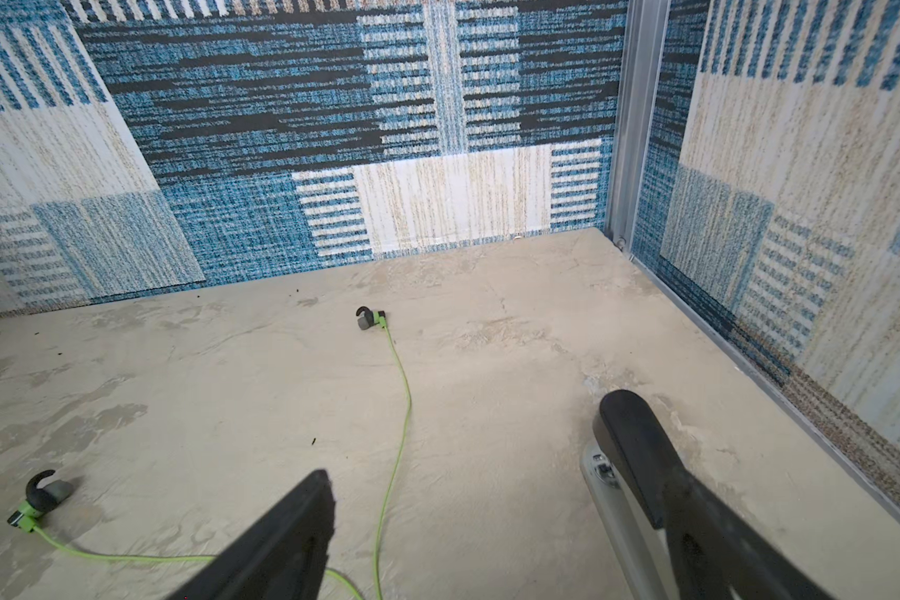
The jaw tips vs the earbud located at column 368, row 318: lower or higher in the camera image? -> lower
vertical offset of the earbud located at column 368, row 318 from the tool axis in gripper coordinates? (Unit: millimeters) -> down 89 millimeters
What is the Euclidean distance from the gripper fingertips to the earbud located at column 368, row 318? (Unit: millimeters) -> 287 millimeters
